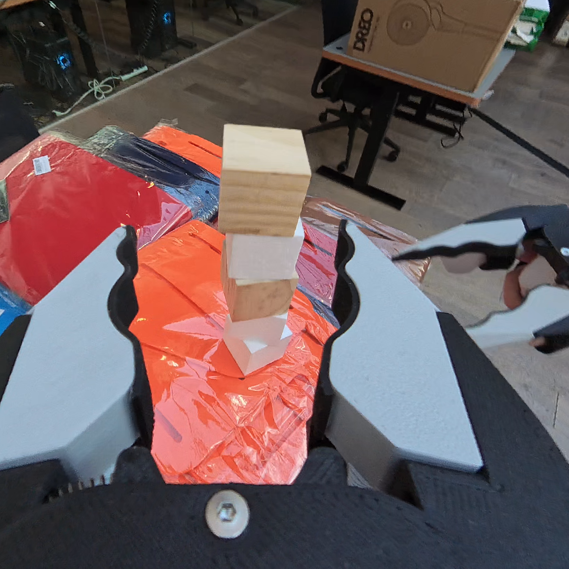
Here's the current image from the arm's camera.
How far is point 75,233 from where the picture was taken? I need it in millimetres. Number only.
518

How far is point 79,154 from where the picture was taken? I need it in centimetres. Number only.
60.6

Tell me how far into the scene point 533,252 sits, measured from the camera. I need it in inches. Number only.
13.1

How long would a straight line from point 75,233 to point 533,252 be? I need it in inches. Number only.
21.8

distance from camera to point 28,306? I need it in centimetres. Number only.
46.8

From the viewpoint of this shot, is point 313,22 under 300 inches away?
yes

